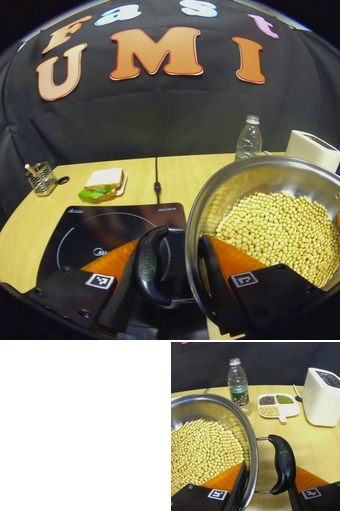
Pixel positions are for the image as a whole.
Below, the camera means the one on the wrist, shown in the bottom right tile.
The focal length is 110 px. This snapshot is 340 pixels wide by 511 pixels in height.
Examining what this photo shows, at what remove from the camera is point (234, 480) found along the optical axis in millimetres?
97

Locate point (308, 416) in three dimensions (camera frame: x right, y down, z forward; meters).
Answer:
(0.171, -0.034, 0.326)

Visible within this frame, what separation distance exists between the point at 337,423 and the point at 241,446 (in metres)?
0.319

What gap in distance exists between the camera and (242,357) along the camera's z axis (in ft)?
1.503

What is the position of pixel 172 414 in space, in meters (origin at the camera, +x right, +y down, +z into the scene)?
(-0.190, -0.024, 0.194)

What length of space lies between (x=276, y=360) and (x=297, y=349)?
0.136m

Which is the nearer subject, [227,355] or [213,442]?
[213,442]

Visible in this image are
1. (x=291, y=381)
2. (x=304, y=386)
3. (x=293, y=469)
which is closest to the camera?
(x=293, y=469)

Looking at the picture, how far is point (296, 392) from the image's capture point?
49.3 centimetres

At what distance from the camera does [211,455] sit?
17.1 centimetres

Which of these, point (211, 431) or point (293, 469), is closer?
point (293, 469)

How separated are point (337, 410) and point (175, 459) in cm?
42.2

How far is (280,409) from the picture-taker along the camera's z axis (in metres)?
0.373

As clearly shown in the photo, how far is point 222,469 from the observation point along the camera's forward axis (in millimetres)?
158

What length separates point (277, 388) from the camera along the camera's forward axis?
531 mm

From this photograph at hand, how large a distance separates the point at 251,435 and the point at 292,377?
0.570 m

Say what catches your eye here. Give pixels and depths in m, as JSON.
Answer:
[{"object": "plastic bottle", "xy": [238, 385], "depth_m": 0.280}, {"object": "pot", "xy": [197, 406], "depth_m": 0.202}, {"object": "white toaster", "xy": [325, 396], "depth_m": 0.236}]

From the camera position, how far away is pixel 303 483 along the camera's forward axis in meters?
0.085
